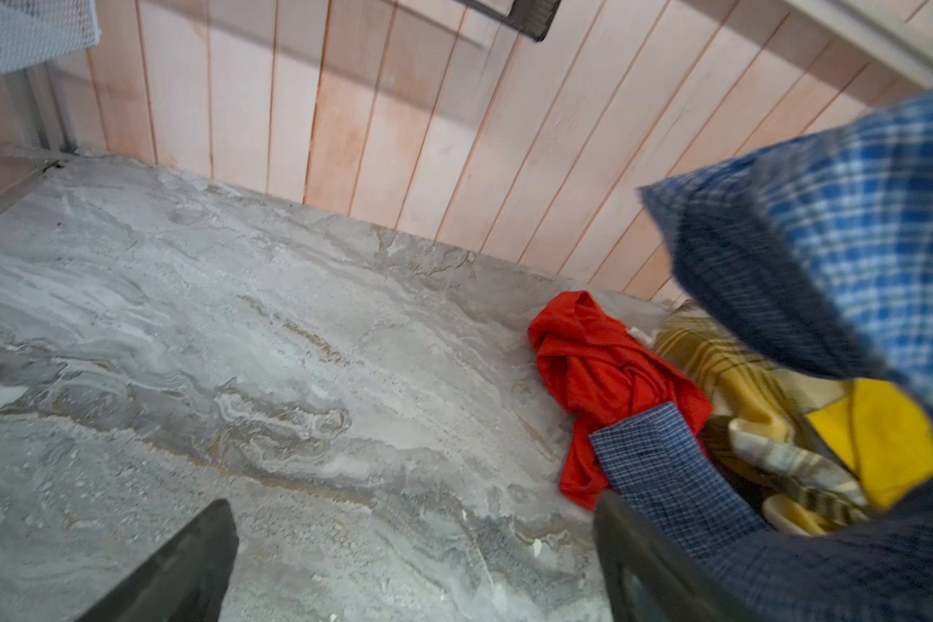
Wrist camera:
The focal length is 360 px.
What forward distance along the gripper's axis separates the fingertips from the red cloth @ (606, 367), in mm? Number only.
253

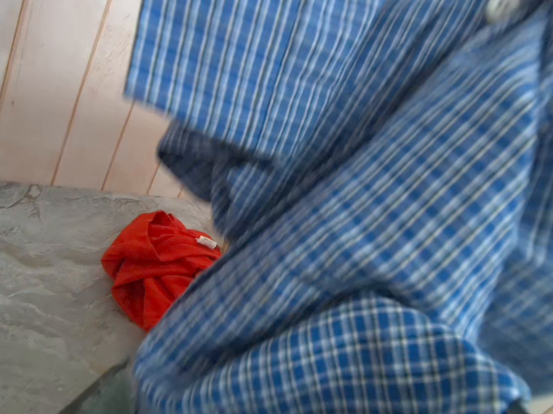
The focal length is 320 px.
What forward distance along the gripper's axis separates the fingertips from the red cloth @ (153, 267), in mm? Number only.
240

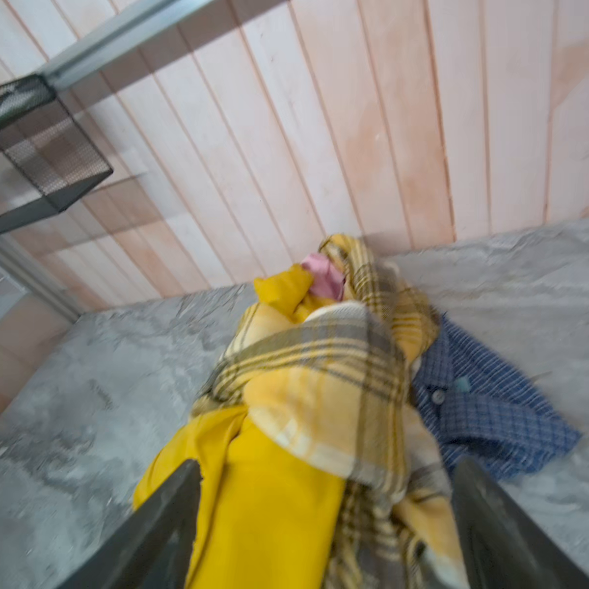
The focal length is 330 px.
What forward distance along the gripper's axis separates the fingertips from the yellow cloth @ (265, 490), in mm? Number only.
54

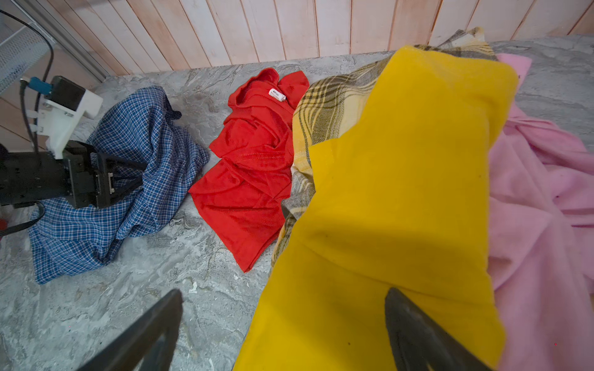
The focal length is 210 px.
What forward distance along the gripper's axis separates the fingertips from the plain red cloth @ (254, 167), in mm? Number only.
211

